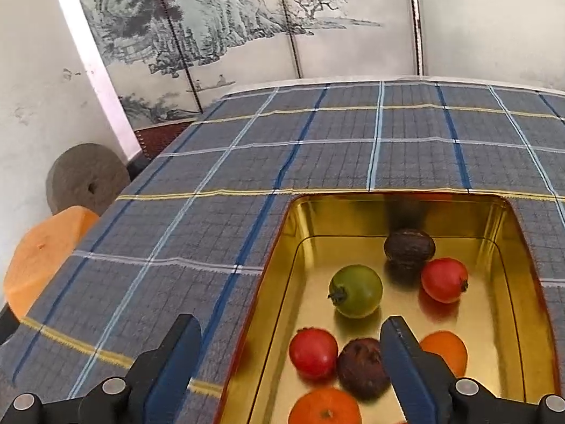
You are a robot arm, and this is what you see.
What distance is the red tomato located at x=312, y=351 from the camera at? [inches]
7.4
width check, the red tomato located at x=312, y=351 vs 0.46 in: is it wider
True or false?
true
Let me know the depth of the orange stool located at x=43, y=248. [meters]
0.680
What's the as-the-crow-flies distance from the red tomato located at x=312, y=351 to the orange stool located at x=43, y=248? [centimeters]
81.0
